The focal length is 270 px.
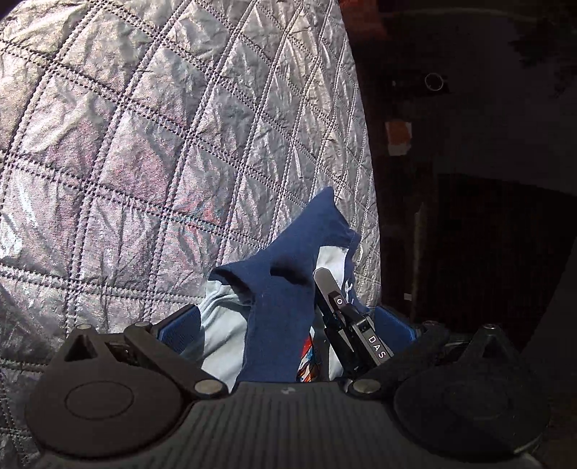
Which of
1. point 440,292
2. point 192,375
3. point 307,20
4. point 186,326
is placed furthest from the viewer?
point 440,292

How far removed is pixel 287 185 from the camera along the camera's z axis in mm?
242

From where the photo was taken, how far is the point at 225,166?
18.1cm

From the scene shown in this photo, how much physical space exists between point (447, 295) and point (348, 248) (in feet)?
3.424

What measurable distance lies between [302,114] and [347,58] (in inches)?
6.01

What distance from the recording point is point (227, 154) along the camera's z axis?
0.182 metres

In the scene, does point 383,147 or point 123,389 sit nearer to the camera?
point 123,389

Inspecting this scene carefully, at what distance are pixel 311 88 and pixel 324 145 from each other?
66 mm

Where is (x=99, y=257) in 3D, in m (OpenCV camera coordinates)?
(-0.098, 0.006, 0.118)

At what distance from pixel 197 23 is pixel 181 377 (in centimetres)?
20.4

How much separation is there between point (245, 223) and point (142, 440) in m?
0.177

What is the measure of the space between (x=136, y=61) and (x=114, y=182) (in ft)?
0.239

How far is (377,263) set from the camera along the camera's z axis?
483 mm

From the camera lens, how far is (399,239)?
923 millimetres

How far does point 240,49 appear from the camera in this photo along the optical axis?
168 mm

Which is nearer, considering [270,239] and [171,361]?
[171,361]

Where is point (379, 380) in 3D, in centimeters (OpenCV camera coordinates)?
(2.5, 3.6, 6.3)

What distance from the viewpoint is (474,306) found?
3.384 ft

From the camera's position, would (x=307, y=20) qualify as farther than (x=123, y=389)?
Yes

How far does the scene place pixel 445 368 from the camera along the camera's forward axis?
0.199 ft

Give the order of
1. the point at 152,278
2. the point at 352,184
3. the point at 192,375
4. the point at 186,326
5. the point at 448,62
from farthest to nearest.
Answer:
1. the point at 448,62
2. the point at 352,184
3. the point at 152,278
4. the point at 186,326
5. the point at 192,375

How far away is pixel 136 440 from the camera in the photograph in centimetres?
3.7

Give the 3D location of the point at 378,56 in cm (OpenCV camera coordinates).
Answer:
(31.8, -64.9, 71.9)
